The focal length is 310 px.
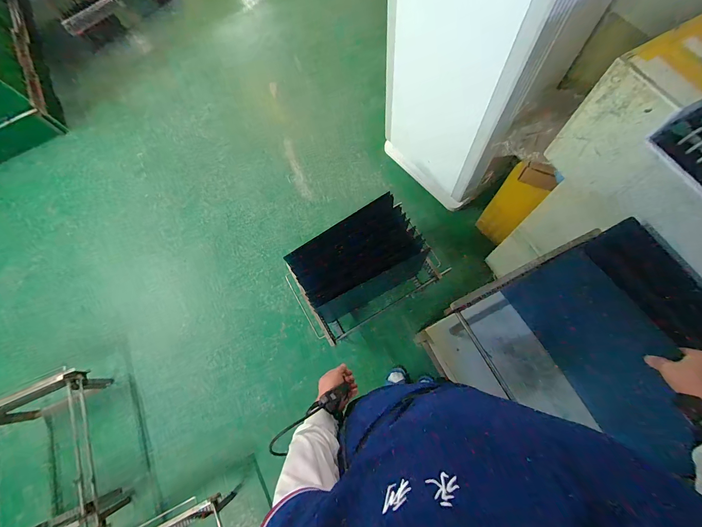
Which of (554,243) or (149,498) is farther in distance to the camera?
(149,498)

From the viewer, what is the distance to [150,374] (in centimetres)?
158.4

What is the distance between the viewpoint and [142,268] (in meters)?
1.77

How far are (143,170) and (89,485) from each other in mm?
1768

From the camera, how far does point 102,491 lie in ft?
4.38

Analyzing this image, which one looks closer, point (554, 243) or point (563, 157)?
point (563, 157)

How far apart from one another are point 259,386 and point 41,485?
1.08m

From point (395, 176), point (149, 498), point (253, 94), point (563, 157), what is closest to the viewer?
point (563, 157)

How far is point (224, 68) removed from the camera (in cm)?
238.2

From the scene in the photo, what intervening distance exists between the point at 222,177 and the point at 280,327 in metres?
1.07

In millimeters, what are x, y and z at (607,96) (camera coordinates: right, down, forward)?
(524, -341, 625)

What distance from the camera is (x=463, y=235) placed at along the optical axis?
5.888 ft

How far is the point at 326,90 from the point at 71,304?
83.57 inches

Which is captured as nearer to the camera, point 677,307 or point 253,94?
point 677,307

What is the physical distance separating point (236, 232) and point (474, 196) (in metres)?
1.35

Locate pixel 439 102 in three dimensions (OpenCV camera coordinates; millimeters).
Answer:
(387, -707, 1342)

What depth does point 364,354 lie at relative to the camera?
151.3 cm

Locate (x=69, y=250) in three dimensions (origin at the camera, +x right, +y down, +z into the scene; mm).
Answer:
(-1685, -79, 1834)

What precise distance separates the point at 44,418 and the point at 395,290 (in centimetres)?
183.4

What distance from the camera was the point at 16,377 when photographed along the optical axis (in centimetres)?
157.4

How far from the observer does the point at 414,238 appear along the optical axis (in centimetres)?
140.0

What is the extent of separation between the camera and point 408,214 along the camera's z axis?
1944 millimetres

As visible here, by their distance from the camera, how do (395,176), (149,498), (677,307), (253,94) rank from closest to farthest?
(677,307), (149,498), (395,176), (253,94)
